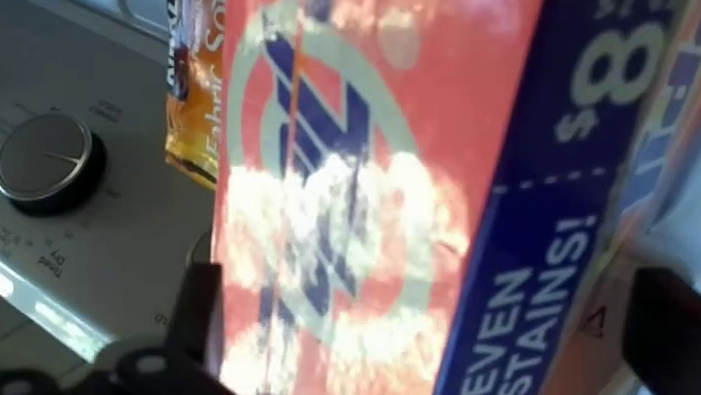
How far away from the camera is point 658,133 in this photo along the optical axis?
0.262m

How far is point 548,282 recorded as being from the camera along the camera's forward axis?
152mm

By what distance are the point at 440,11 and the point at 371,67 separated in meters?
0.021

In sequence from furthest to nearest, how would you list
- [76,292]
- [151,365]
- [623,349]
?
[76,292]
[623,349]
[151,365]

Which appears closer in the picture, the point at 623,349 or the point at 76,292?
the point at 623,349

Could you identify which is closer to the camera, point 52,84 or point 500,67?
point 500,67

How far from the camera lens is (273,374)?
216mm

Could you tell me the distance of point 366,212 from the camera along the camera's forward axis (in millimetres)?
160

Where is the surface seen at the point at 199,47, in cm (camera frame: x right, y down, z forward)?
(-6.6, -6.5, 32.3)

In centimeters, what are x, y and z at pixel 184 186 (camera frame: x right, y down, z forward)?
(-10.0, -0.6, 44.5)

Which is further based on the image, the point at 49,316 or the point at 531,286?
the point at 49,316

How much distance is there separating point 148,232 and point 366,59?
0.312 m

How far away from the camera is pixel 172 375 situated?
0.110 meters

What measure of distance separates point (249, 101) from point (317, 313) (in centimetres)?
5.6

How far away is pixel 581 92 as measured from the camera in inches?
5.03

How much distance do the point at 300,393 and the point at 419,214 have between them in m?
0.082

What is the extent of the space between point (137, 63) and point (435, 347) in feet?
1.336

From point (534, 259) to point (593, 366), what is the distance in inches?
9.25

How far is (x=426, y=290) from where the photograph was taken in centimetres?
15.2

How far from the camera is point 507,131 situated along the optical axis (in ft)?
0.416

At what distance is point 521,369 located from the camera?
0.166 m

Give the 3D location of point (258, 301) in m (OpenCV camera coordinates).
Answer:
(-0.026, 0.030, 0.212)

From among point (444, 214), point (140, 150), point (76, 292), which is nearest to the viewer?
point (444, 214)
